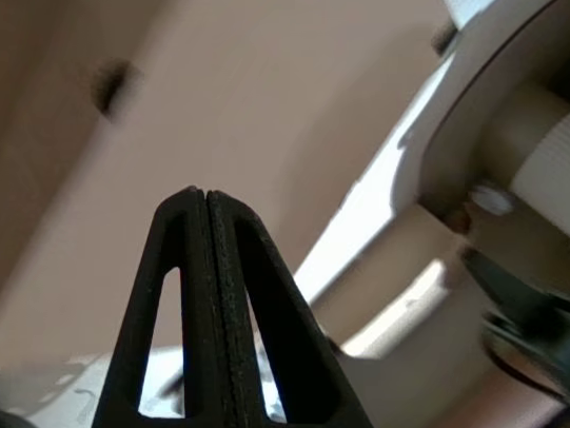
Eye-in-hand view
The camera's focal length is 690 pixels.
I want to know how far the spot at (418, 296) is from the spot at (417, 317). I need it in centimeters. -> 16
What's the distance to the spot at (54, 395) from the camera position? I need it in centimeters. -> 74
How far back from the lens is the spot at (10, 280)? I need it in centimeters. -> 29
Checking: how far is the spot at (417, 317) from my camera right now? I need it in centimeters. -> 136
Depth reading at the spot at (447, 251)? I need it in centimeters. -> 115
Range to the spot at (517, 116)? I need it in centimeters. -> 114
